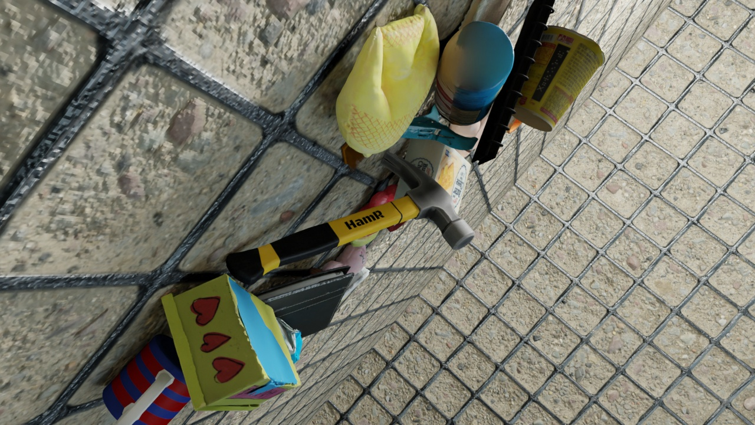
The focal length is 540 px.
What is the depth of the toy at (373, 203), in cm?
86.9
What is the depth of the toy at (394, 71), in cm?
54.8
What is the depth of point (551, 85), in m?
0.674
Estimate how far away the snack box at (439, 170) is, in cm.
89.2
